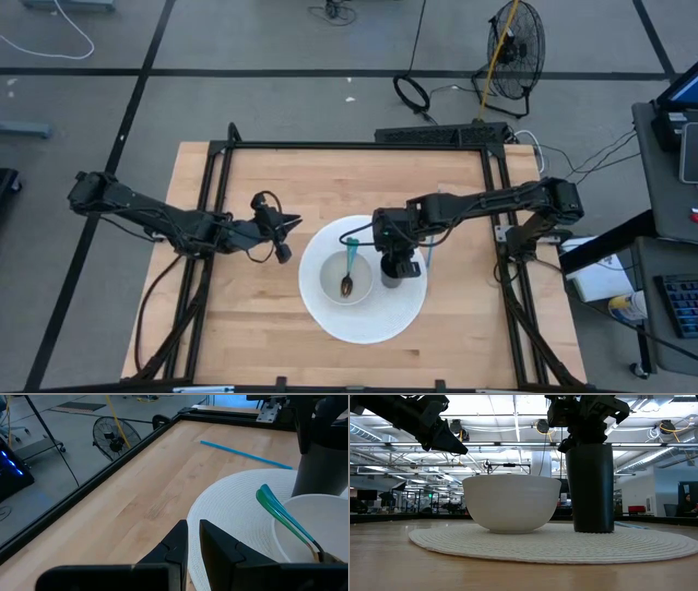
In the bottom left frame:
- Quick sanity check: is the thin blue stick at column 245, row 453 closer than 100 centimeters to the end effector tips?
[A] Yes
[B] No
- A
